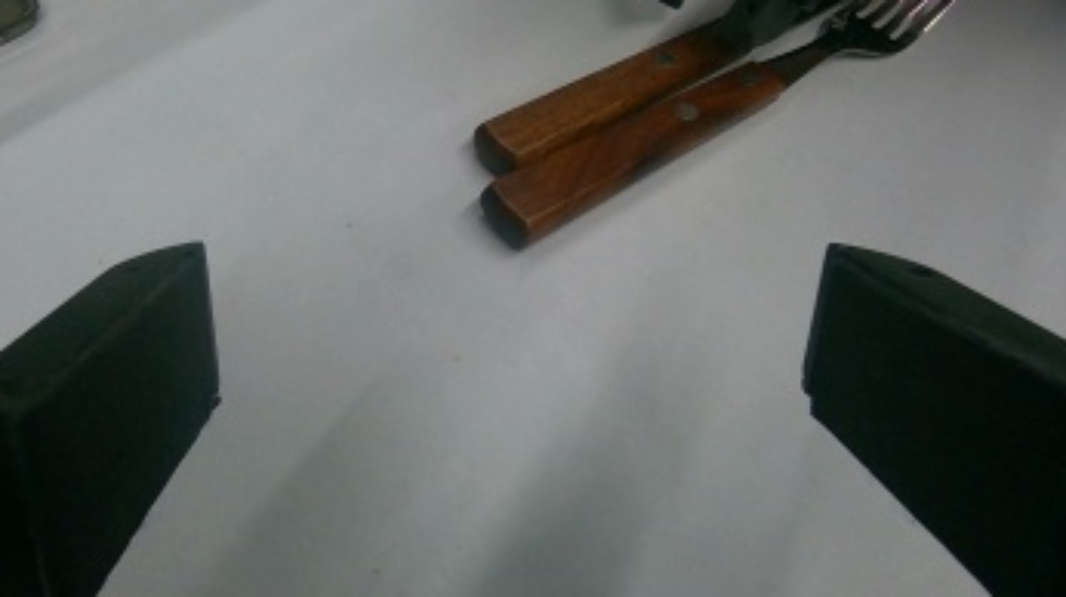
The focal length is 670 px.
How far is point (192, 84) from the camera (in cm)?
17.6
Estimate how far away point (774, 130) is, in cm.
19.1
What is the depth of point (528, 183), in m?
0.159
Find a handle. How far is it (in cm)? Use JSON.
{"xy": [556, 189], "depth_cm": 15.9}
